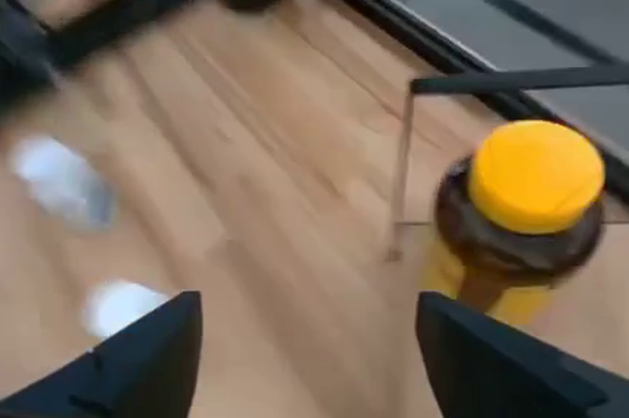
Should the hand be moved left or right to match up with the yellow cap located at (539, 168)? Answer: right
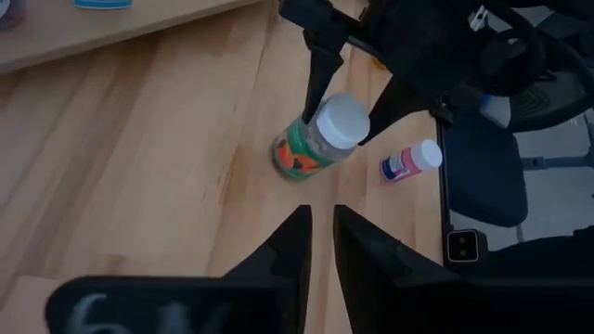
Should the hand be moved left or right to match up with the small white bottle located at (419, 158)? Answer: right
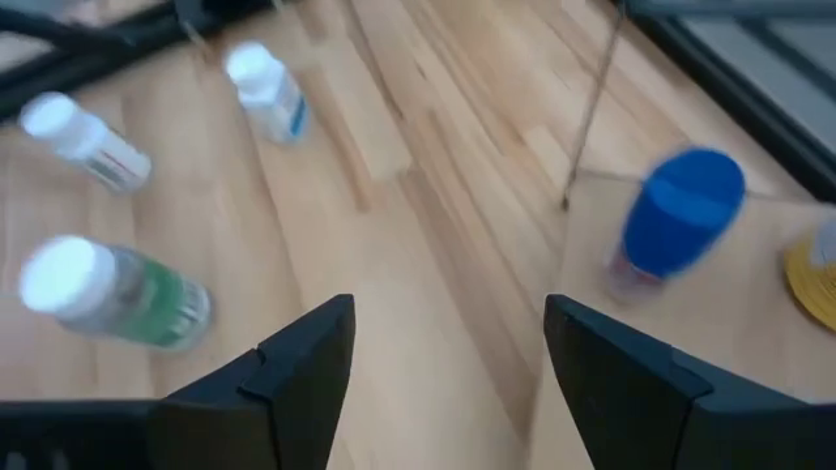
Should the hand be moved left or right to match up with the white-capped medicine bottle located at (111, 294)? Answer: left
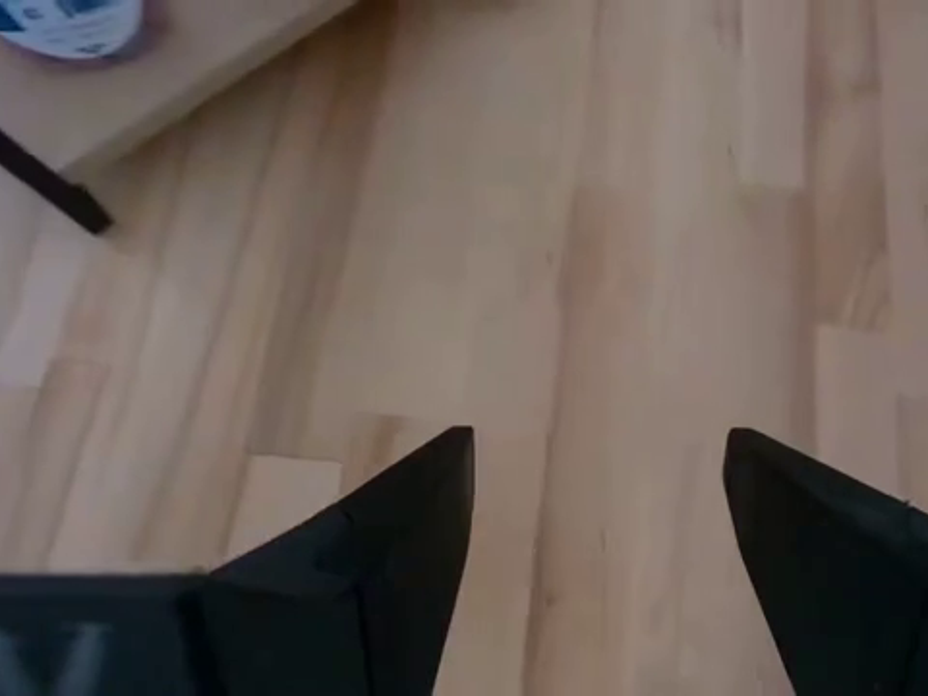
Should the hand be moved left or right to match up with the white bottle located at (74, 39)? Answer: left
